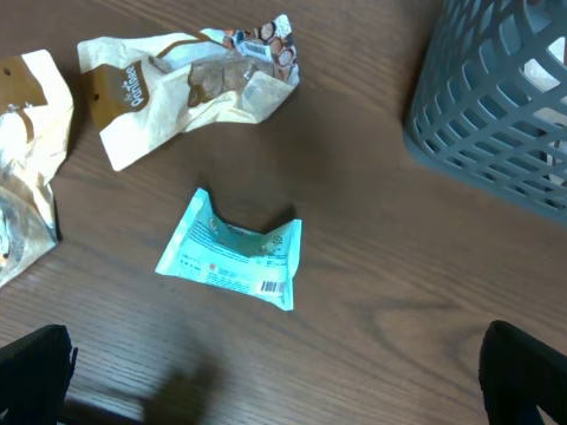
Operator: How far is the small teal pack near (x=233, y=250) from where the picture was taken? [cm] Just the number.
Robot: 33.0
Operator: The spot at (x=445, y=236) nearer to the lens than the spot at (x=543, y=171)? Answer yes or no.
Robot: No.
Operator: I wonder if the spot at (x=516, y=346) is further away from the camera than the spot at (x=151, y=361). Answer yes or no.
Robot: No.
